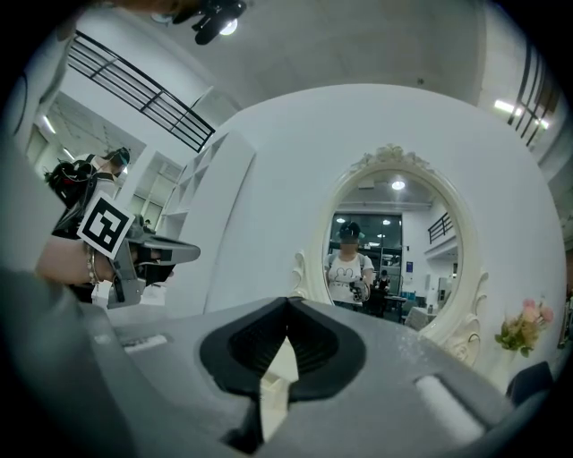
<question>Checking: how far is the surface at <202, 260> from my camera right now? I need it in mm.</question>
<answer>Approximately 682 mm.</answer>
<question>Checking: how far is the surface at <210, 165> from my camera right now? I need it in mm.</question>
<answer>Approximately 691 mm.</answer>
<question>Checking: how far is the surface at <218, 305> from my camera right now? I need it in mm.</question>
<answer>Approximately 634 mm.</answer>
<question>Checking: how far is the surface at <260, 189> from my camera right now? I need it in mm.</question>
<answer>Approximately 765 mm.</answer>
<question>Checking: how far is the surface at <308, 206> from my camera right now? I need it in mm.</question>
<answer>Approximately 560 mm.</answer>
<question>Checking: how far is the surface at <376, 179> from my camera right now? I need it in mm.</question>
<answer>Approximately 448 mm.</answer>
